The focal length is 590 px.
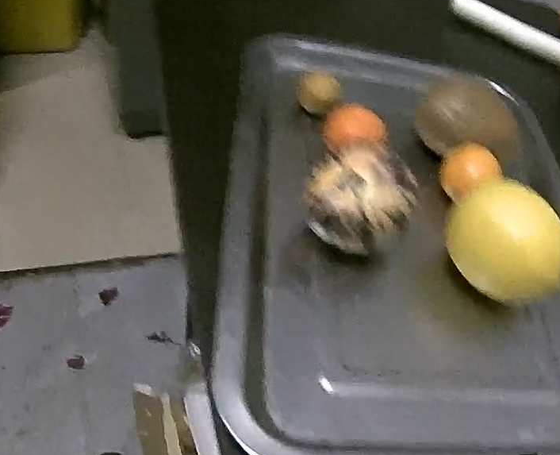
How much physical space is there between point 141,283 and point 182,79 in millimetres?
852

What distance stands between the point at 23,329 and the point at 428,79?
0.930 metres

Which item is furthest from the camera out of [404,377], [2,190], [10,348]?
[2,190]

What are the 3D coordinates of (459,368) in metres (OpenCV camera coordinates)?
(0.082, 0.063, 0.254)

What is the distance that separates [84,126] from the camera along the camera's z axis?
145.0cm

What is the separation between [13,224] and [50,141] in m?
0.280

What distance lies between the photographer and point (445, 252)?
30.3 centimetres

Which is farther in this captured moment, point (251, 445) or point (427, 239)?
point (427, 239)

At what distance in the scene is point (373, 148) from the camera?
10.61 inches

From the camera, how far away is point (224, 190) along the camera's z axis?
0.307 metres

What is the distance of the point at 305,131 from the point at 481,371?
0.175 metres

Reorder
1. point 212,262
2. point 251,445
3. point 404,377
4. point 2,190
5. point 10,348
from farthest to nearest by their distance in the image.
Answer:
point 2,190 > point 10,348 > point 212,262 > point 404,377 > point 251,445

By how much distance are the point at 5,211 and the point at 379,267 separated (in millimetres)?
1156

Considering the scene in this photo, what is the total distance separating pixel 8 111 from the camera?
1458mm

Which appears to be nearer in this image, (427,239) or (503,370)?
(503,370)

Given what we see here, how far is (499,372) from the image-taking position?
0.838ft

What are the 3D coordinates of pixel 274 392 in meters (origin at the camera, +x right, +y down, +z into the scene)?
(-0.003, 0.066, 0.230)

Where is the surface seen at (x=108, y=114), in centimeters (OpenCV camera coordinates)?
(-45.1, -30.4, 149.5)

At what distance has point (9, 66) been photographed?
159.8cm

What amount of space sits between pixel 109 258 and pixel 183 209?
943mm

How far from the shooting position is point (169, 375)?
1039mm

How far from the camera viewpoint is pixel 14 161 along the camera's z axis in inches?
52.58
